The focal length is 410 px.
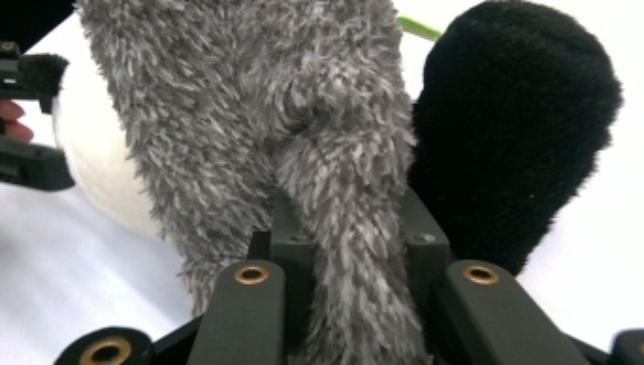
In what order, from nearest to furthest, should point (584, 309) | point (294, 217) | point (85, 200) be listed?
point (294, 217)
point (584, 309)
point (85, 200)

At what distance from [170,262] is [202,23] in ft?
0.67

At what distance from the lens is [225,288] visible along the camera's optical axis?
6.7 centimetres

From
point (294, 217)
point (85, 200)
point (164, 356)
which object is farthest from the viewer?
point (85, 200)

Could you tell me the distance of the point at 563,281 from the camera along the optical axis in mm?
209

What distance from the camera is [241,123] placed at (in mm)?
96

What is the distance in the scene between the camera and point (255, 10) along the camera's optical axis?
0.293 ft

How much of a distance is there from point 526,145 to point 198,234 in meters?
0.10

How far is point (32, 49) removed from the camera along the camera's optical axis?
43.0cm

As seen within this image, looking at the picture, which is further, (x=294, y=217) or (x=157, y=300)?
(x=157, y=300)

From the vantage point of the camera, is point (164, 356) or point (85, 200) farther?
point (85, 200)

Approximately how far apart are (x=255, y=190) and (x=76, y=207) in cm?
27.0

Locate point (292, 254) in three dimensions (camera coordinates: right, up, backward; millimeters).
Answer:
(-6, -14, -77)

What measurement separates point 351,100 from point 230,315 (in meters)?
0.04

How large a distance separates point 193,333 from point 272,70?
5.5 cm

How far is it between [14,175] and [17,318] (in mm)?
133

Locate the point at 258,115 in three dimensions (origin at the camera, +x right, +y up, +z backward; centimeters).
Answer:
(-1.4, 1.5, -9.2)

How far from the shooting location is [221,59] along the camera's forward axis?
95 mm

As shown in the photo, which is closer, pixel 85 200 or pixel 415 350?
pixel 415 350

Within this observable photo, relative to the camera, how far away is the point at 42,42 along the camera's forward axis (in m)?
0.44

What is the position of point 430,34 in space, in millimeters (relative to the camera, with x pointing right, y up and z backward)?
(84, 115, -322)

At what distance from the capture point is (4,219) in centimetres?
31.8

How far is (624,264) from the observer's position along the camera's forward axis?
0.678 ft
